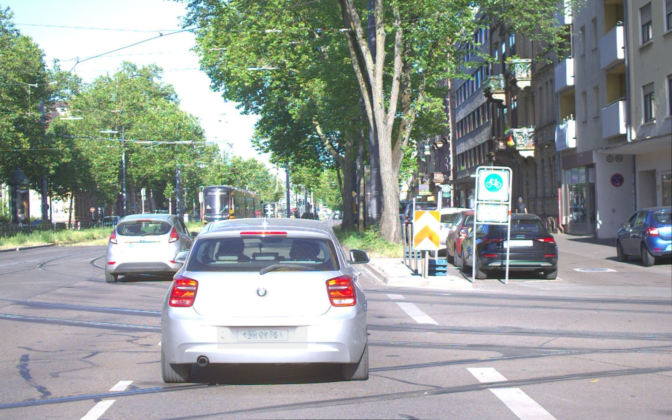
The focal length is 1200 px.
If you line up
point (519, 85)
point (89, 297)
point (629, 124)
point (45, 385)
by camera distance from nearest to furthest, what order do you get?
point (45, 385), point (89, 297), point (629, 124), point (519, 85)

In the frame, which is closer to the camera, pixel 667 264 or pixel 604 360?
pixel 604 360

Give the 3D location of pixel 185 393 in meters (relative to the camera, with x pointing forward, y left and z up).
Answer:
(9.86, 1.22, -1.53)

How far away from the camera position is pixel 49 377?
1088 centimetres

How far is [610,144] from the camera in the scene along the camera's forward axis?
49188 mm

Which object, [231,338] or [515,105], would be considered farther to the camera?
[515,105]

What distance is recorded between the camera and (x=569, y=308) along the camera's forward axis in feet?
58.6

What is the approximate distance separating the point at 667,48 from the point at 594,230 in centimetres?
1420

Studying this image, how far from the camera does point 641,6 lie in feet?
144

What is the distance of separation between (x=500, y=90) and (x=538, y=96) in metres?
7.99

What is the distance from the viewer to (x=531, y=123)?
230 ft

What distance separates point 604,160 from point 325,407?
141 feet

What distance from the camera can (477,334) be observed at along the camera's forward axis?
14345 mm

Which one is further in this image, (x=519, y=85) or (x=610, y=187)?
(x=519, y=85)

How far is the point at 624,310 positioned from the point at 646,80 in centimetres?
2795

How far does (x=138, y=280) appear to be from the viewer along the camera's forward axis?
2533cm

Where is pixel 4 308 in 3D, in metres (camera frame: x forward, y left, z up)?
(18.41, 5.05, -1.56)

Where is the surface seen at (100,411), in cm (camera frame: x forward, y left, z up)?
(895, 174, -152)

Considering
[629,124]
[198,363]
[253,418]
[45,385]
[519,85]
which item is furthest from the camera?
[519,85]

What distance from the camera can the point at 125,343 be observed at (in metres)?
13.6

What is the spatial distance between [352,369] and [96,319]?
7791mm

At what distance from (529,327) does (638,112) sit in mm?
31126

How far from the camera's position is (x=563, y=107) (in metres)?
59.7
